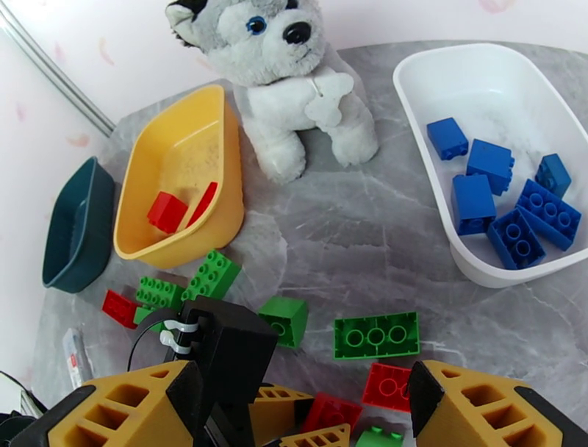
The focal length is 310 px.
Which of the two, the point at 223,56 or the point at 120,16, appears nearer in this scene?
the point at 223,56

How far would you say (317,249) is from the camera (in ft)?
0.932

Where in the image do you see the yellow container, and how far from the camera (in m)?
(176,147), 0.449 m

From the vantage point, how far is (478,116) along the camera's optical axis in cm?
27.8

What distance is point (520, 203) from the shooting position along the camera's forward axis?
207 millimetres

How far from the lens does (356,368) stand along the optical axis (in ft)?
0.730

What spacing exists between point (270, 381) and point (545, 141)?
35.3 cm

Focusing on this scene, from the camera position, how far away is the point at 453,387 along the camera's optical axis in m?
0.069

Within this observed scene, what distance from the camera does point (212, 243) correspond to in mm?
303

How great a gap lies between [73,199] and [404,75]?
0.629 m

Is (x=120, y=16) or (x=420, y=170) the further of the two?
(x=120, y=16)

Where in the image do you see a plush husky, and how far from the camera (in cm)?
(294, 81), 24.3 cm

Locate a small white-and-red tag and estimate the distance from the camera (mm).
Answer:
[73, 352], 329 mm

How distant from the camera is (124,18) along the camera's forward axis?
0.389m

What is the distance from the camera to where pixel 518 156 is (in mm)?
243

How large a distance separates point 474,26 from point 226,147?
39.0cm

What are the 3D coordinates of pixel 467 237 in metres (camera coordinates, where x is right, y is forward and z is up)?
(0.138, 0.232, -0.010)

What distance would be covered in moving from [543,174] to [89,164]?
68.1cm

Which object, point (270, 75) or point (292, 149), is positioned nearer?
point (270, 75)

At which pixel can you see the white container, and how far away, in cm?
(485, 95), 28.4 cm

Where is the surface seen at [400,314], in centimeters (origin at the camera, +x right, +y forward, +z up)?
(7.1, 20.8, -6.3)

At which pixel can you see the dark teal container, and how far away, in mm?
[77, 228], 492 mm
